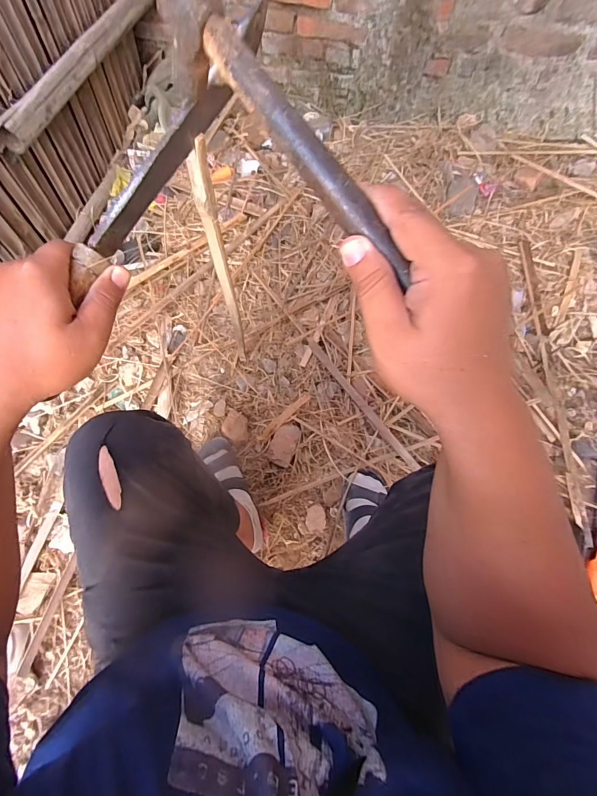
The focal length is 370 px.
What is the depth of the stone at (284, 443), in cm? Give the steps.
Edge pixels: (294, 424), (274, 465)
True span ≈ 10.5 cm
Apparent span = √((294 − 274)² + (465 − 424)²) = 46 px
Depth = focal length × true span / apparent span = 370 × 10.5 / 46 = 84.5 cm
